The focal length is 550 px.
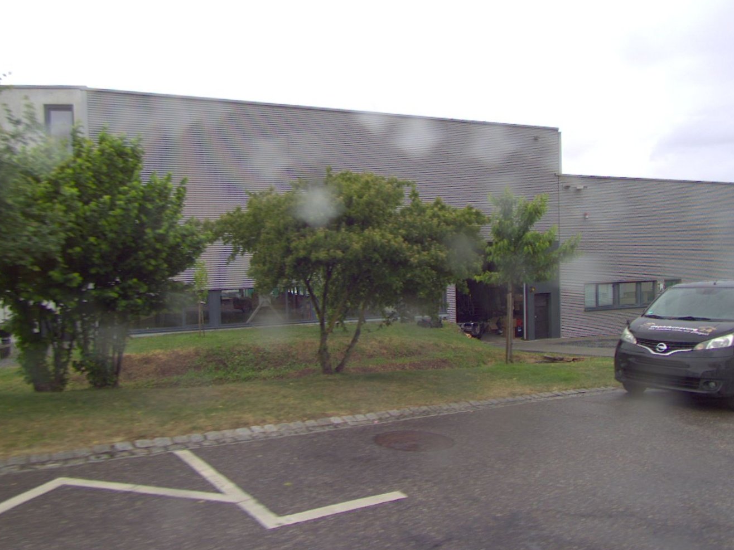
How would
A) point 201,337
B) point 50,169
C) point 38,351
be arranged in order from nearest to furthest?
point 50,169
point 38,351
point 201,337

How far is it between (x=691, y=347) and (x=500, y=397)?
2.67 metres

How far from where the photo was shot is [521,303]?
26.5 metres

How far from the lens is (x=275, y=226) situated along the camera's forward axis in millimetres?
8439

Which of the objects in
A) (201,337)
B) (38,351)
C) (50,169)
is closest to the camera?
(50,169)

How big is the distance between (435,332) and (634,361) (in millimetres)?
10842

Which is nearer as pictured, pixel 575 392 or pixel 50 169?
pixel 50 169

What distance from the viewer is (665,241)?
1199 inches

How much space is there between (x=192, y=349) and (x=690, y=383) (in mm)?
11280

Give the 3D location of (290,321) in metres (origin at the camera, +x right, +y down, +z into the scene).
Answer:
(-2.79, 1.65, 19.77)

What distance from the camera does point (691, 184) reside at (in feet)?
102

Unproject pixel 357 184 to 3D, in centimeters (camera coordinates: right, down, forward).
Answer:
(-16, -130, 828)

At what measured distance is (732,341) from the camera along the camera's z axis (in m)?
7.88

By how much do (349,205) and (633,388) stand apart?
16.0 ft

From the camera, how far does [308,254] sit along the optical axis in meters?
7.66

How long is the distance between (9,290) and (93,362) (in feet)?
5.08

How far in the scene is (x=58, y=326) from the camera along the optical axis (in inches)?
324

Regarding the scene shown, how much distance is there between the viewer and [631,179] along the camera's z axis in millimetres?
29310

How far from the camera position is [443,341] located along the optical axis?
58.7 ft

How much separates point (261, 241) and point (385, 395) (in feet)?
11.3

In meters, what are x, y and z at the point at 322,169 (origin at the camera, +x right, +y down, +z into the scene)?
(-0.78, -1.74, 9.50)

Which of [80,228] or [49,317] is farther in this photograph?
[49,317]

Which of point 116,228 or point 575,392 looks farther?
point 575,392
